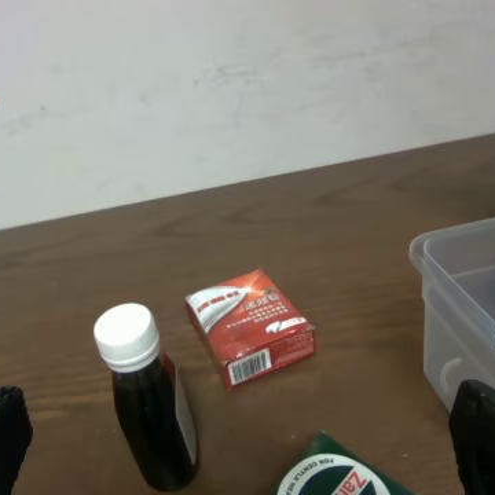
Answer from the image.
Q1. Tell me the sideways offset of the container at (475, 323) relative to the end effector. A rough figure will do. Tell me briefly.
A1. It's 12 centimetres right.

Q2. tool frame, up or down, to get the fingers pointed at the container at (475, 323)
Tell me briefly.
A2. Move the gripper down.

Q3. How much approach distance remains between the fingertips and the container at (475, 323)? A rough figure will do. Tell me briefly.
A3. Approx. 10 centimetres.

